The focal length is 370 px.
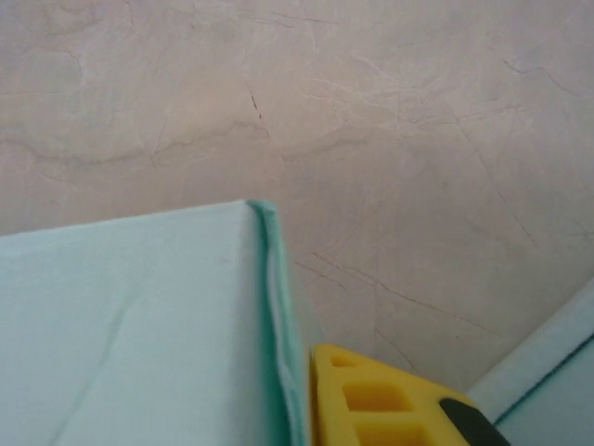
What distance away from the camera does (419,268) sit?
138 mm

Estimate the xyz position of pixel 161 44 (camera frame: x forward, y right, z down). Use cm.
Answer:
(24.8, -9.0, -12.3)

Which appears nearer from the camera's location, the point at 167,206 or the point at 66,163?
the point at 167,206

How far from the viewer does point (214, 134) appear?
20.1 cm

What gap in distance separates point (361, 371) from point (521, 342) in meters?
0.077

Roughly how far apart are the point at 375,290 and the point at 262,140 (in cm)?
9.5

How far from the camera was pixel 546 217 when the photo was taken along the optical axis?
12.8 cm

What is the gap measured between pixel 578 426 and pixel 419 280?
0.061 metres

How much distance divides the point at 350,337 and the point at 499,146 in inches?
3.74

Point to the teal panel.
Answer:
[130, 325]

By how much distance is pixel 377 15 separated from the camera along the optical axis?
0.187 m

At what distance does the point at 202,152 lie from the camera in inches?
7.84

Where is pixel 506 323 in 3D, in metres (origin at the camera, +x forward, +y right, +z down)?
(0.122, 0.072, 0.034)

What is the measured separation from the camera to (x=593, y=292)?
116 mm

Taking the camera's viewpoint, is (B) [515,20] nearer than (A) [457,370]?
No

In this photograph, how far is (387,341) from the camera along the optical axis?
0.134 meters

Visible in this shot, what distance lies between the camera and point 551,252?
12.4cm

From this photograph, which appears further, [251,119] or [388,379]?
[251,119]
